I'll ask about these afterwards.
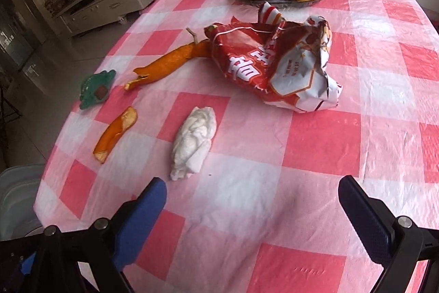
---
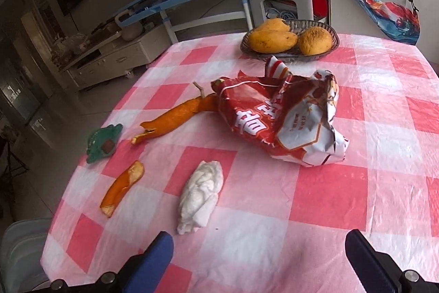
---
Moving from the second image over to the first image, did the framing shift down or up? down
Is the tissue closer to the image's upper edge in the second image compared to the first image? no
